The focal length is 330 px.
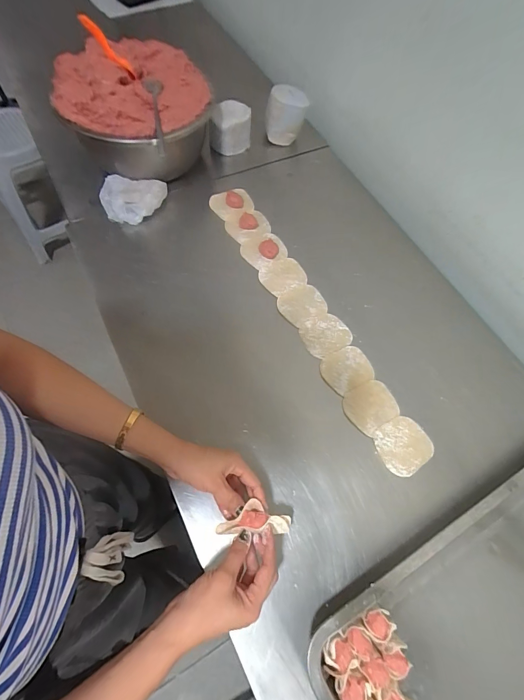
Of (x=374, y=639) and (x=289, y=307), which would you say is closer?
(x=374, y=639)

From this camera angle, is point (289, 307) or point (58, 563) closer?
point (58, 563)

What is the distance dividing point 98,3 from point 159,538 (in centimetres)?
176.0

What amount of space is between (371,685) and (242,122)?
37.17 inches

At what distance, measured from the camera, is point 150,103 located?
602 millimetres

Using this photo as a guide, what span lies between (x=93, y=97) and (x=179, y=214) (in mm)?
228

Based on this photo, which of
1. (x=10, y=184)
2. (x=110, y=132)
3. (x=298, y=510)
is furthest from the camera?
(x=10, y=184)

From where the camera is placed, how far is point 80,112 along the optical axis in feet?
1.90

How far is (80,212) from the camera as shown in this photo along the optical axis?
0.67 meters

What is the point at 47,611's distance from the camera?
267 millimetres

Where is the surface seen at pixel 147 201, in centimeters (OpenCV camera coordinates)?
(-22.0, -28.5, 64.2)

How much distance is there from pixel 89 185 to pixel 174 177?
0.581 feet

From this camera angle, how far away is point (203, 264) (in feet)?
2.02

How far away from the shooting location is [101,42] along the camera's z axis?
0.58 meters

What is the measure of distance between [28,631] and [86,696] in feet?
0.27

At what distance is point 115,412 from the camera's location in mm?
389

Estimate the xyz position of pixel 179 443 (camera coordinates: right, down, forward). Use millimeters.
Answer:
(-99, 113, 403)

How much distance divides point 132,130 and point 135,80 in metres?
0.11

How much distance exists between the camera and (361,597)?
0.38m

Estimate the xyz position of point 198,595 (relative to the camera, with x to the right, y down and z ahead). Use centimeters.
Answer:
(-6.2, 23.8, 32.4)

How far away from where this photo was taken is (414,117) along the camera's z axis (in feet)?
3.23

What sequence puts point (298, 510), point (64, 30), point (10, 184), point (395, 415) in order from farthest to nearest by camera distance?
point (10, 184) → point (64, 30) → point (395, 415) → point (298, 510)

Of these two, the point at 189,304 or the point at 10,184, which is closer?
the point at 189,304
